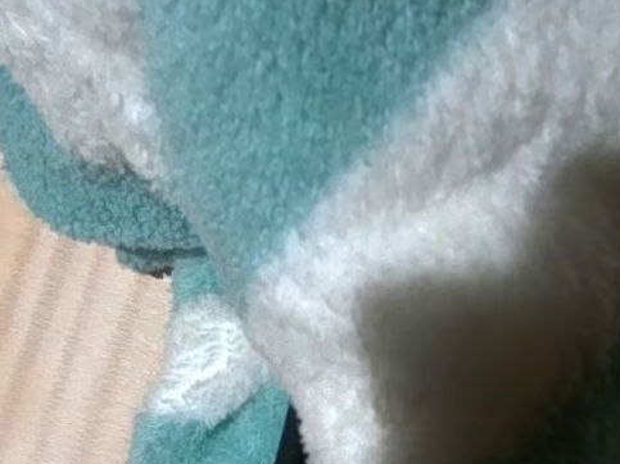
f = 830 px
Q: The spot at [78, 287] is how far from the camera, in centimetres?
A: 16.4 cm
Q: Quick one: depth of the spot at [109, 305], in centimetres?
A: 16.1 cm
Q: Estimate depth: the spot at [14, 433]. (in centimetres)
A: 16.3 cm
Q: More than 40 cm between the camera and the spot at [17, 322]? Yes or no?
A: No
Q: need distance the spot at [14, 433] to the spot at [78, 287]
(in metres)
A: 0.032 m
